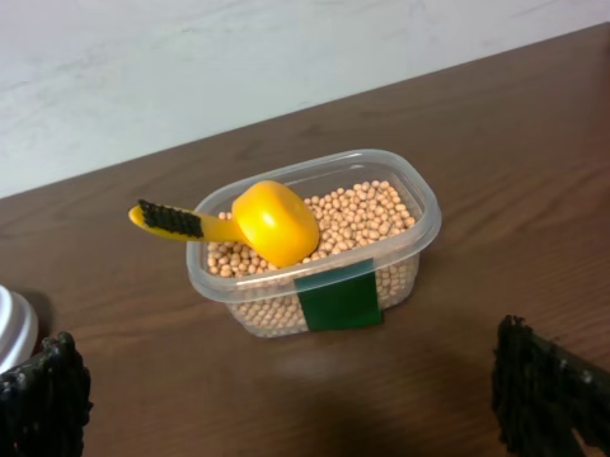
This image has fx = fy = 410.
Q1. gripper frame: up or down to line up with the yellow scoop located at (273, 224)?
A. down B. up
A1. A

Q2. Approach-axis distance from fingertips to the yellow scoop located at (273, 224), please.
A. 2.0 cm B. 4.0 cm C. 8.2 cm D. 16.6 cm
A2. D

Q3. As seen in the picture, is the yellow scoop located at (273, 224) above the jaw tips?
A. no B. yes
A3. B

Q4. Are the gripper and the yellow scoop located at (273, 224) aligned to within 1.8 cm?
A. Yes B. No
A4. B

